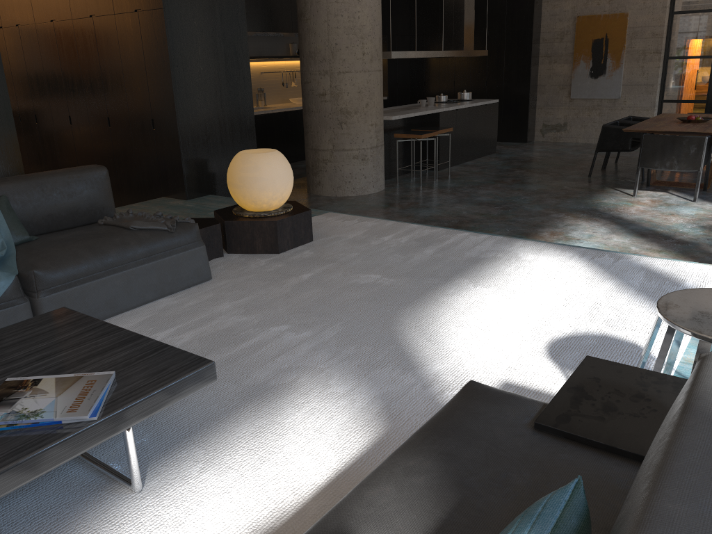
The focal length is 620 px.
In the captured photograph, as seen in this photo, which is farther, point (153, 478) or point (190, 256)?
point (190, 256)

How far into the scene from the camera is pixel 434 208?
7.25 metres

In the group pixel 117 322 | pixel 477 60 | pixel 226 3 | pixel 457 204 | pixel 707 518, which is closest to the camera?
pixel 707 518

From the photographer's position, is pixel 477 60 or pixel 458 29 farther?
pixel 477 60

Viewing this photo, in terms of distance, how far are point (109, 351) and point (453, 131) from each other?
850 centimetres

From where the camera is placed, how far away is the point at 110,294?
10.3 ft

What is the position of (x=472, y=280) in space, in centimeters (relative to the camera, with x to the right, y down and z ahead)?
(67, 8, 352)

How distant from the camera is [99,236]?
127 inches

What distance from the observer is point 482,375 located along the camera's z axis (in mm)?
2472

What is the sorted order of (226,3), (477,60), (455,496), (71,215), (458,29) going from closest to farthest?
(455,496) < (71,215) < (226,3) < (458,29) < (477,60)

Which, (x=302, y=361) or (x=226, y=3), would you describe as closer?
(x=302, y=361)

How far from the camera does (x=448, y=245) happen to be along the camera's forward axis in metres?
4.24

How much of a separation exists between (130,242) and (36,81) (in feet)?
15.9

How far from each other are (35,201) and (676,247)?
5106 mm

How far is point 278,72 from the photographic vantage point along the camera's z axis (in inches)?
462

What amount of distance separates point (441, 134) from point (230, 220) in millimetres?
5729

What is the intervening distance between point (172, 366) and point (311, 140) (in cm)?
643

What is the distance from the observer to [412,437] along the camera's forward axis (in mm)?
1501

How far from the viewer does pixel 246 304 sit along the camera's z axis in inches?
130

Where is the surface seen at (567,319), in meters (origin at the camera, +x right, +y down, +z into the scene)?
(1.02, 0.25, 2.97)

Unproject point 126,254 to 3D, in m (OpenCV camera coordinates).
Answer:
(-1.19, -0.07, 3.21)

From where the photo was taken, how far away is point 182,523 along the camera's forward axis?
67.6 inches

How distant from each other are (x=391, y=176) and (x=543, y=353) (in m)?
6.80
